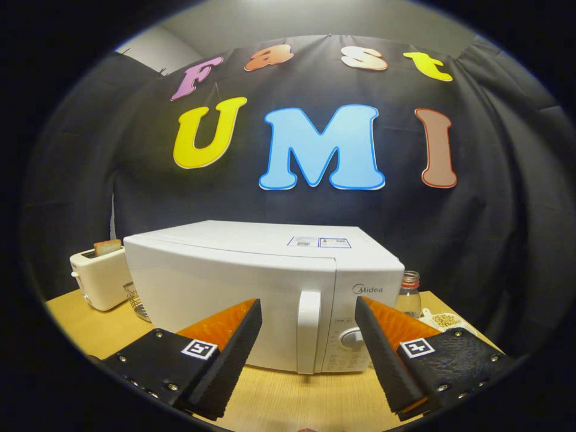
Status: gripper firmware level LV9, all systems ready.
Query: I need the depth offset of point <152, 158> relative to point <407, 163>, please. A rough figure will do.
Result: 8in
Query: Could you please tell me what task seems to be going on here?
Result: Possibly opening a microwave door
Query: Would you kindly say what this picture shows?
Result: A two-fingered gripper is in front of a white microwave on a wooden surface, with colorful letters on a black curtain behind it.
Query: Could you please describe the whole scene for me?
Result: A white Midea microwave sits on a light wooden surface, with a cream toaster holding bread to its left and a jar-like container with a reddish top to its right. Two gripper fingers with orange parts and black-and-white markers reach in from the bottom. Behind everything hangs a black curtain with large colorful letters spelling "Fast UMI".
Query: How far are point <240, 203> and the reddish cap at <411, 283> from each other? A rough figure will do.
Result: 20in
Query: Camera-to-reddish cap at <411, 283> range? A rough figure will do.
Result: 7in
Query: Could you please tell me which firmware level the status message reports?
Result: LV9
